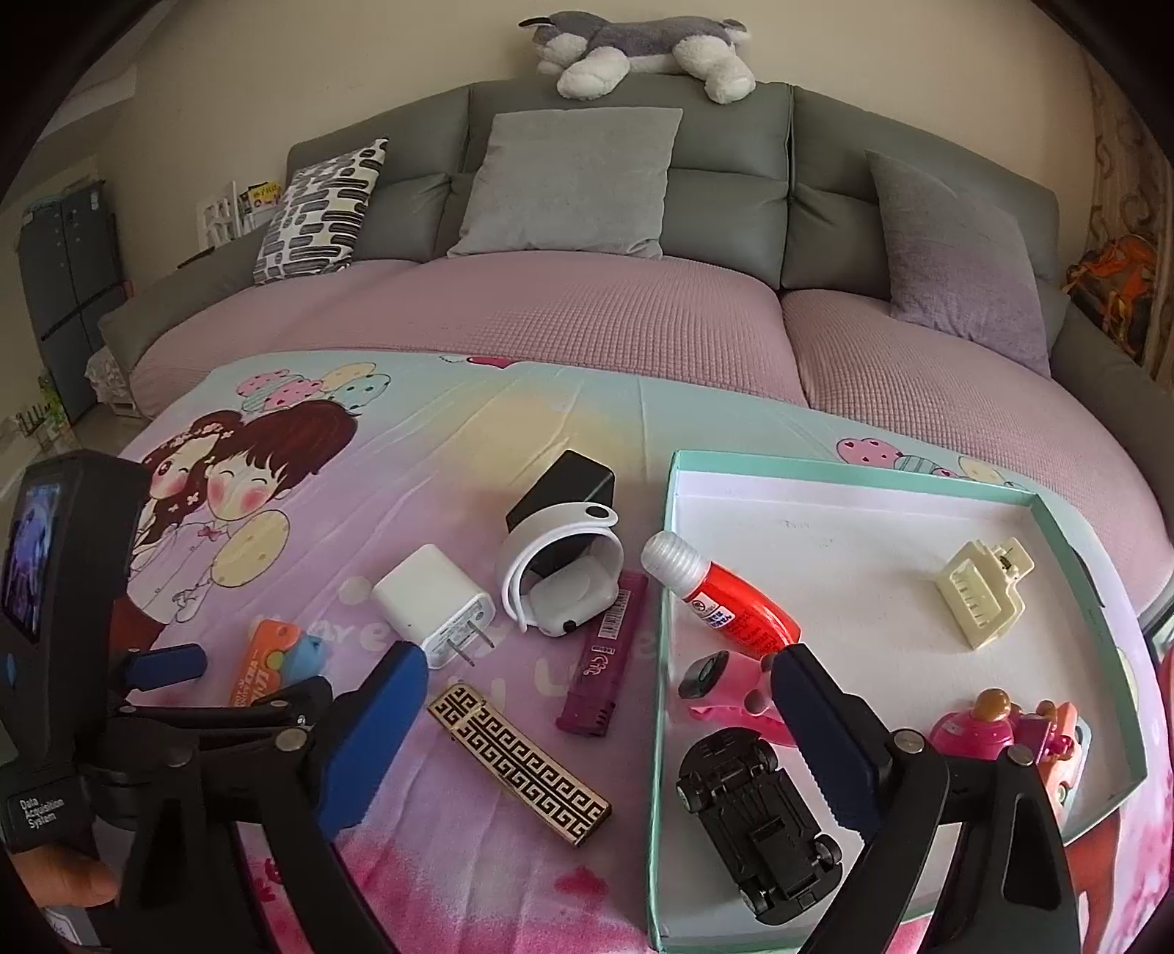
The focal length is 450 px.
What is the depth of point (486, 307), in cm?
50.5
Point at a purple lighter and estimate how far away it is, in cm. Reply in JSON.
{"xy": [609, 634], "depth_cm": 18.7}
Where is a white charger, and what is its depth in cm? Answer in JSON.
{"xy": [425, 597], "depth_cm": 18.5}
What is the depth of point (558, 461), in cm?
22.4
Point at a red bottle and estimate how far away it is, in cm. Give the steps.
Location: (715, 594)
Opposite edges: (701, 618), (735, 575)
Apparent size = √((735 - 701)² + (618 - 575)²) = 55 px
Actual size ≈ 2.1 cm
Distance from the camera = focal length · actual size / apparent size = 450 · 2.1 / 55 = 17.2 cm
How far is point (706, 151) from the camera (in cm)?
68.6
